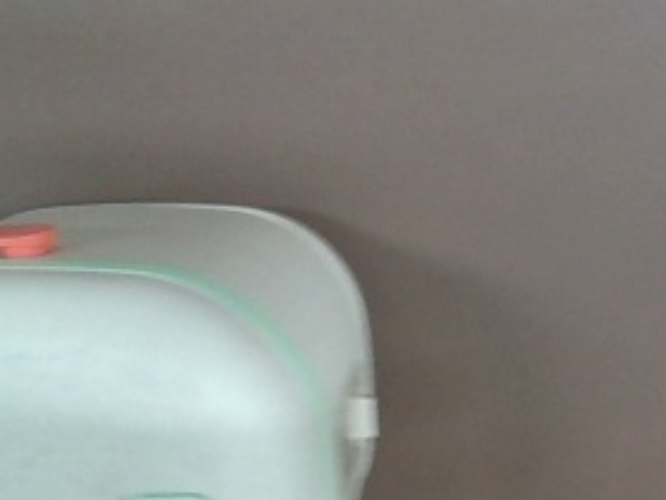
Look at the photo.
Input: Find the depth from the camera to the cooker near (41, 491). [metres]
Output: 0.31 m
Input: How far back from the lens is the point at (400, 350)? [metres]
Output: 0.46 m
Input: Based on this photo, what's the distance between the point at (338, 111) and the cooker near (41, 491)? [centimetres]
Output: 21 cm
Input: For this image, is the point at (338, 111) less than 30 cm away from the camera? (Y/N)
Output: N
